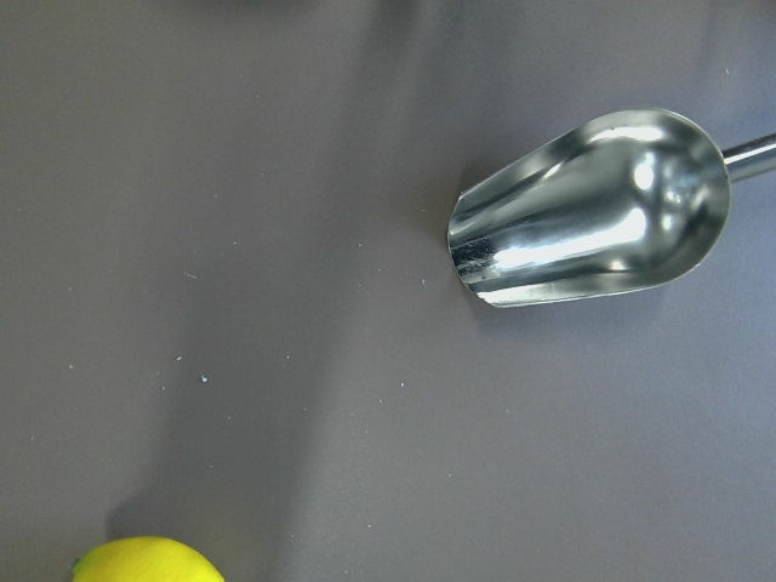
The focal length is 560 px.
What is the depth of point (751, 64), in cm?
33.6
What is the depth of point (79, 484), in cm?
33.2
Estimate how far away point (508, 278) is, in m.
0.32
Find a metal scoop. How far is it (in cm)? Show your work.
Pixel: (615, 209)
Edges: (449, 231), (730, 184)
Span in the image = √((730 − 449)² + (231 − 184)²) = 285 px
Physical span ≈ 15.1 cm
Depth = focal length × physical span ÷ span in the image = 560 × 15.1 ÷ 285 = 29.7 cm
